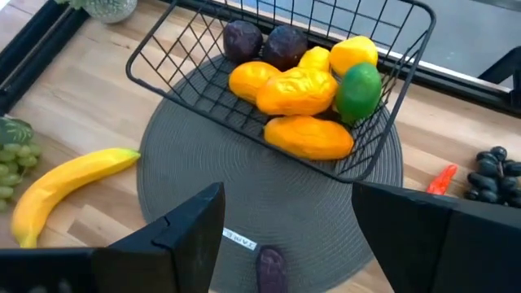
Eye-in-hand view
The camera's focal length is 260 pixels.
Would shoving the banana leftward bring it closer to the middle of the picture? No.
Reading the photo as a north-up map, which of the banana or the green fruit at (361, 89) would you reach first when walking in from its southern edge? The banana.
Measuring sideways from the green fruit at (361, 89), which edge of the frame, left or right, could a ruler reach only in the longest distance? Left.
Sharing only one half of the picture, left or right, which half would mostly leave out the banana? Right.
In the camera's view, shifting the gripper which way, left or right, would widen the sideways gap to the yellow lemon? Left.
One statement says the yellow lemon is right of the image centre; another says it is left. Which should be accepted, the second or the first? The first.
